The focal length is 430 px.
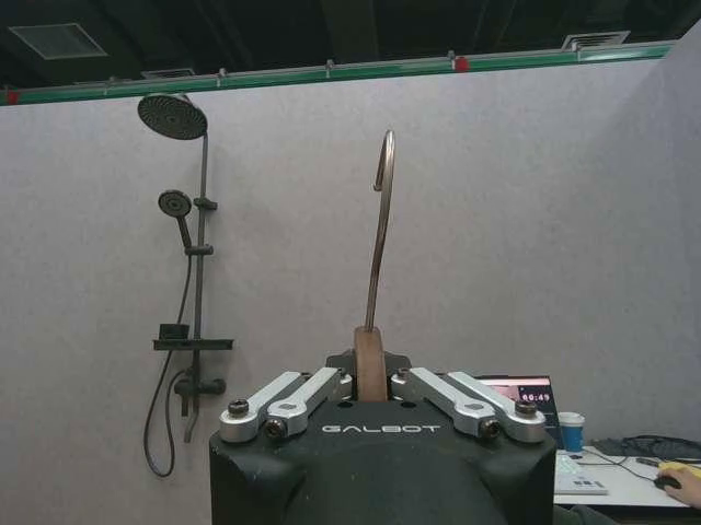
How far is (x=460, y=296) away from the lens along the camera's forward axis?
5.296 feet

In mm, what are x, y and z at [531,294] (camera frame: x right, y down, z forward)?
(692, 110, 1589)

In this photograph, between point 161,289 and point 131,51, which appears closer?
point 161,289

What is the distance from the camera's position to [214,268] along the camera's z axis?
1730 millimetres

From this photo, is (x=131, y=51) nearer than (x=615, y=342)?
No

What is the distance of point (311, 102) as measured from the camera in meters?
1.791

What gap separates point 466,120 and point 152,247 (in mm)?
1378

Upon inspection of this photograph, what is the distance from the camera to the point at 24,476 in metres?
1.684

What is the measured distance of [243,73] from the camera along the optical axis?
366.4cm

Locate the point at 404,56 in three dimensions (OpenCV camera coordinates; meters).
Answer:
(0.610, -2.161, 4.401)

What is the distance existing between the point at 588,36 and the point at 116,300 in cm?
412.8

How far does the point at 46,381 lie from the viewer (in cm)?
173.4

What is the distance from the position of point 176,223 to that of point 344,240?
0.704 metres

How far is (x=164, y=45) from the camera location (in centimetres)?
396.8

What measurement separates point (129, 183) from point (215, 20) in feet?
8.905

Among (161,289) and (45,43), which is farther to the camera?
(45,43)

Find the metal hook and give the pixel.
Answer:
(380, 224)

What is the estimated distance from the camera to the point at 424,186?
5.543 ft
